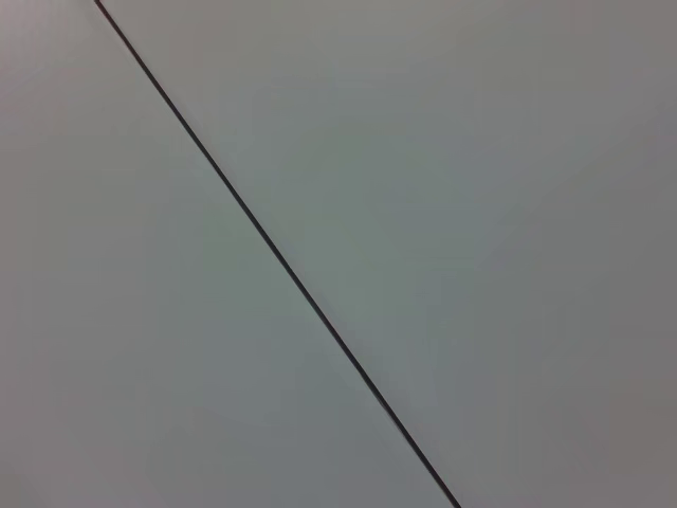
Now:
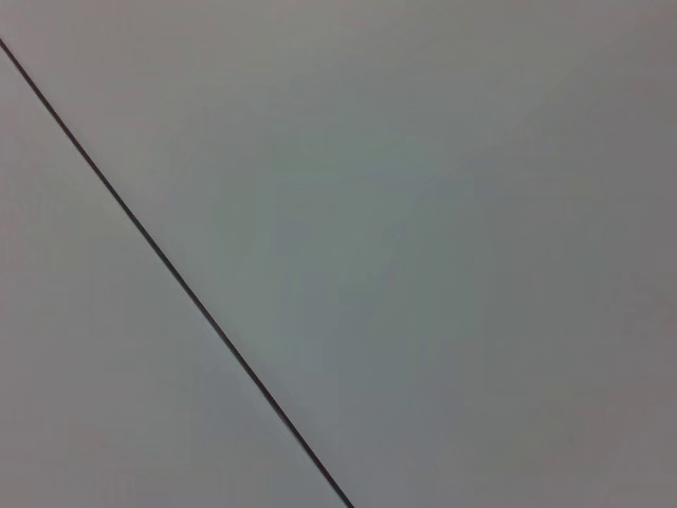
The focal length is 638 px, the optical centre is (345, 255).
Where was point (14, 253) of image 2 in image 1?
[128, 231]
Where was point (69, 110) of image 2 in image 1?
[180, 94]
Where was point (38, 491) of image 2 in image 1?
[146, 459]
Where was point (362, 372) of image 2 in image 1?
[463, 361]
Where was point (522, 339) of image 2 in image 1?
[635, 335]
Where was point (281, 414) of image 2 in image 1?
[380, 399]
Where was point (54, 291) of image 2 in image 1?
[165, 269]
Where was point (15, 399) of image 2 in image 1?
[127, 370]
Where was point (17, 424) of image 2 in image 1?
[128, 394]
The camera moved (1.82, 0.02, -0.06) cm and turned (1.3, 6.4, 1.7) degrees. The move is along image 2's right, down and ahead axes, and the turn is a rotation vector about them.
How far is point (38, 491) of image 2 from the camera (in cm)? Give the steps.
Same point in image 1: (146, 459)
Lens distortion: small
With the camera's turn undone = (146, 459) rotated by (-1.3, -6.4, -1.7) degrees = (69, 491)
Disparity in x = 69 - 38 = 31 px
Pixels from centre = 69 - 345 = -276 px
Depth = (focal length * move right - pixels from centre * move ahead) / disparity = (638 * 1.82 - (-276) * (-0.06)) / 31 = (1161.16 - 16.56) / 31 = 1144.6 / 31 = 36.9 cm
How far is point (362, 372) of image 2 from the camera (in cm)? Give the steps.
Same point in image 1: (463, 361)
Lens distortion: small
With the camera's turn undone = (463, 361) rotated by (-1.3, -6.4, -1.7) degrees = (394, 372)
Disparity in x = 394 - 362 = 32 px
Pixels from centre = 394 - 345 = 49 px
Depth = (focal length * move right - pixels from centre * move ahead) / disparity = (638 * 1.82 - 49 * (-0.06)) / 32 = (1161.16 - (-2.94)) / 32 = 1164.1 / 32 = 36.4 cm
